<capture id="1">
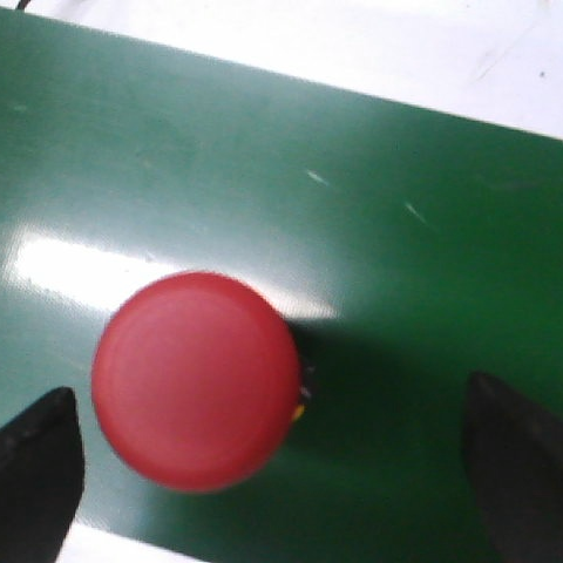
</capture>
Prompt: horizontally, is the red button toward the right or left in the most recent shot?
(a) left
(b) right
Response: (a)

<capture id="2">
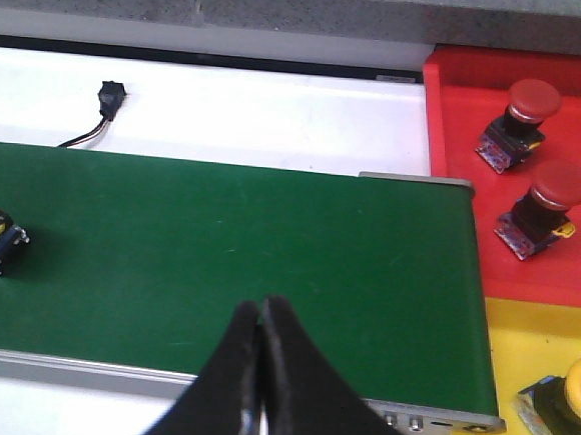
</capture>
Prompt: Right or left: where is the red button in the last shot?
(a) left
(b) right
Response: (b)

